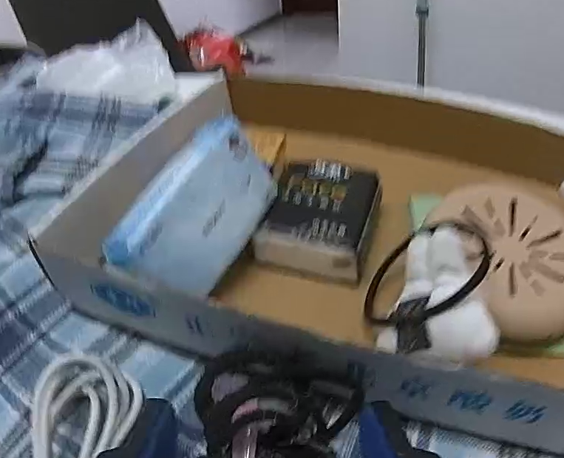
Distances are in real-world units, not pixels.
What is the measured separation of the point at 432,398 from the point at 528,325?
0.182 ft

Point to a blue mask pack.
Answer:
[190,214]

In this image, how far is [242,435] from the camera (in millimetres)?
122

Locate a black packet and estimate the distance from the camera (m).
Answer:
[324, 214], 0.202 m

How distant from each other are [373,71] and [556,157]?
1.175 m

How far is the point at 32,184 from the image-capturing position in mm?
252

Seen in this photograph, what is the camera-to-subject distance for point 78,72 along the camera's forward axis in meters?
0.344

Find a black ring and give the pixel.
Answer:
(442,303)

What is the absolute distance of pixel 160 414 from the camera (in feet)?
0.326

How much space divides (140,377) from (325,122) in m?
0.197

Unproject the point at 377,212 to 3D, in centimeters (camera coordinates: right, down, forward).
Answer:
(4.8, -0.9, 22.8)

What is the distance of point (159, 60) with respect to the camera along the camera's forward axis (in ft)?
1.374

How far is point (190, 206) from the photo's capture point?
0.565ft

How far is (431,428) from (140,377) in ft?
0.366

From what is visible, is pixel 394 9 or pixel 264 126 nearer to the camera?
pixel 264 126

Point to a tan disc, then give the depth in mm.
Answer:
(531, 251), 176 mm

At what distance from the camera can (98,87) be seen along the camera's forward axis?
1.129ft

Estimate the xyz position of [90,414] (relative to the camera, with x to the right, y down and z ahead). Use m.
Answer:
(-0.068, 0.064, 0.141)

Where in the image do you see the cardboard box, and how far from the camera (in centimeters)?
(412,391), 13.1 centimeters

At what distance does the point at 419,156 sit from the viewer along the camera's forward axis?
27.5 cm

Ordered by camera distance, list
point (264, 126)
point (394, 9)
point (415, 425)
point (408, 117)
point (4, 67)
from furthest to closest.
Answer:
point (394, 9) > point (4, 67) > point (264, 126) > point (408, 117) > point (415, 425)

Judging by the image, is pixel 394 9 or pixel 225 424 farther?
pixel 394 9
